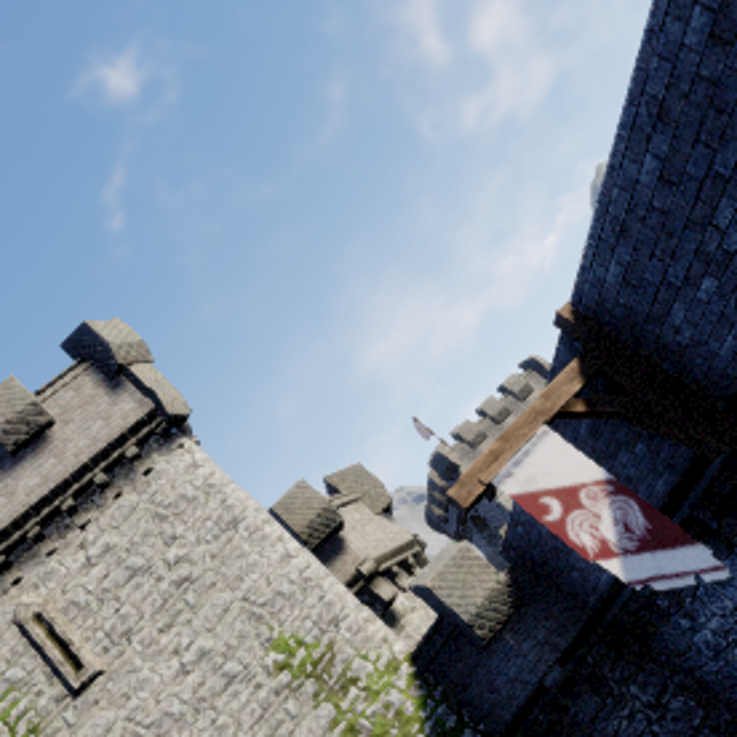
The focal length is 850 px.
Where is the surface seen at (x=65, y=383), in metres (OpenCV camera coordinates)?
(-8.28, 0.35, 23.73)

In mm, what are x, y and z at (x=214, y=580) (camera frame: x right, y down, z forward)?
(-3711, 5134, 21203)

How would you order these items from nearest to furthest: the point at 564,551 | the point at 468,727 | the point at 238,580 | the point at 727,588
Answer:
the point at 727,588 → the point at 564,551 → the point at 468,727 → the point at 238,580

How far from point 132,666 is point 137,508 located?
3.90m

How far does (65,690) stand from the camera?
65.6 feet

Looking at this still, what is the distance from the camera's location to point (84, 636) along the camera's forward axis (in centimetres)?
2059

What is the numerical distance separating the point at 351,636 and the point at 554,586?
16.0 ft

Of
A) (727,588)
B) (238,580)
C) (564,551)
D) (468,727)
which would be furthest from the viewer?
(238,580)

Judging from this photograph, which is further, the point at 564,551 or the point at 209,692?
the point at 209,692

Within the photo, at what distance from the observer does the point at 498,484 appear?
35.0 ft

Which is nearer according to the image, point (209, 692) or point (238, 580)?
point (209, 692)

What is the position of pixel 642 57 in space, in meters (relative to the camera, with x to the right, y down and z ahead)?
(2.82, -3.21, 8.58)

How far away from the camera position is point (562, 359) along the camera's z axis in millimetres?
13280

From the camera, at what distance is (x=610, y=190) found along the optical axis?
33.4 ft

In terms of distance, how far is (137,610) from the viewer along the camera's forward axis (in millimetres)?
20885

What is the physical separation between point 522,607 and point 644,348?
948 cm

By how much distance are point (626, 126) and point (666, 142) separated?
0.51 meters

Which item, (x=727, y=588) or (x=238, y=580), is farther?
(x=238, y=580)

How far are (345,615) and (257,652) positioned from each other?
2.20m

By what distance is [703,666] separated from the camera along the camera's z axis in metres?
17.9

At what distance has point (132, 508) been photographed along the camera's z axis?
22261 millimetres

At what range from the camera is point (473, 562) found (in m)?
19.3

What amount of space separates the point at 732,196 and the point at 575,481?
12.8 ft
